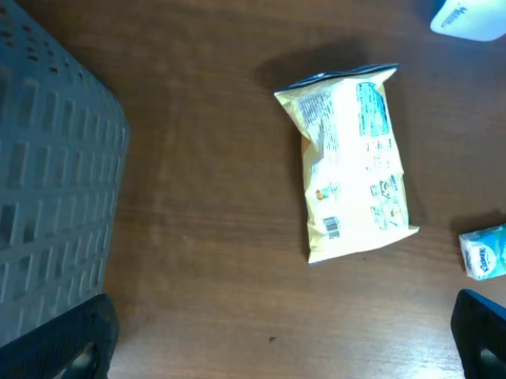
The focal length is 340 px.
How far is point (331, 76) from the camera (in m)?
0.375
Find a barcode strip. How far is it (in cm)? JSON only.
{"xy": [330, 221], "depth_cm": 38.7}
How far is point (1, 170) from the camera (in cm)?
18.5
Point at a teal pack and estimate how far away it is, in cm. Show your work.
Pixel: (495, 246)
Endpoints: (491, 228), (502, 274)
Apparent size = √((502 - 491)² + (274 - 228)²) = 47 px
Physical size ≈ 5.5 cm
Depth = focal length · physical size / apparent size = 340 · 5.5 / 47 = 39.8 cm
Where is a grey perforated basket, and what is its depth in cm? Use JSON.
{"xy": [39, 132], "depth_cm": 21.4}
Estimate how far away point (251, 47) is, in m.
0.414
